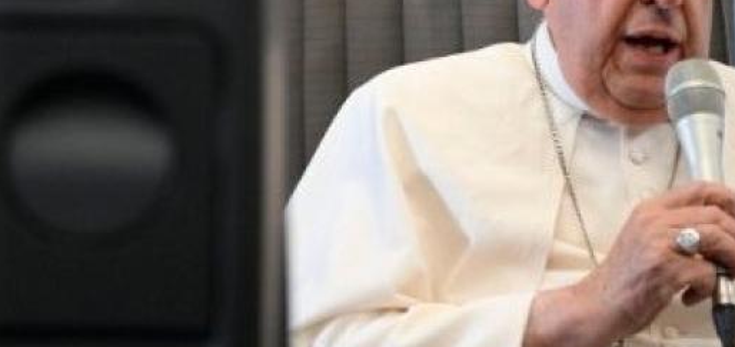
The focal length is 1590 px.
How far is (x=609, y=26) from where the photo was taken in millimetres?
2093

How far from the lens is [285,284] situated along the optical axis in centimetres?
34

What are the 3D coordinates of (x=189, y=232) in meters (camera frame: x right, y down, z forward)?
(-0.04, 0.01, 0.32)

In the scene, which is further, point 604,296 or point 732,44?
point 732,44

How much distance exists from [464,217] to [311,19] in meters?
0.90

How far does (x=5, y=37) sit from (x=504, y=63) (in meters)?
1.98

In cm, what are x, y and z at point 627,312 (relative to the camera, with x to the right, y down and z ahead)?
(28, 15, 172)

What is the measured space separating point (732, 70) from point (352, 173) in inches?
25.1

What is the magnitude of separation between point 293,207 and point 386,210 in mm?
211

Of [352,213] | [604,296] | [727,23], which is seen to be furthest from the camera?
[727,23]

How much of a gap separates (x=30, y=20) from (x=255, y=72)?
0.05 m

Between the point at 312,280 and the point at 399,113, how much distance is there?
0.28m

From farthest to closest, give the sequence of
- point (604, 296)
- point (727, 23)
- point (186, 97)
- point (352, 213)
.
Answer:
point (727, 23) > point (352, 213) > point (604, 296) > point (186, 97)

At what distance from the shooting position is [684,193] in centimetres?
170

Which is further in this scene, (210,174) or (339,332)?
(339,332)

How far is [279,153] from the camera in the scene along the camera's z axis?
32 centimetres

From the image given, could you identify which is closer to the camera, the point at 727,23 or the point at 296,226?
the point at 296,226

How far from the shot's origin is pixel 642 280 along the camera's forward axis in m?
1.69

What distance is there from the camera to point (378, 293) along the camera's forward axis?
1926 millimetres

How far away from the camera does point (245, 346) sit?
1.06 ft

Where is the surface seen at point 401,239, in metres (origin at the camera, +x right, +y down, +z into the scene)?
(0.04, 0.08, 1.99)

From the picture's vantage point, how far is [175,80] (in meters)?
0.32

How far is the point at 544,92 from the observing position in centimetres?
221
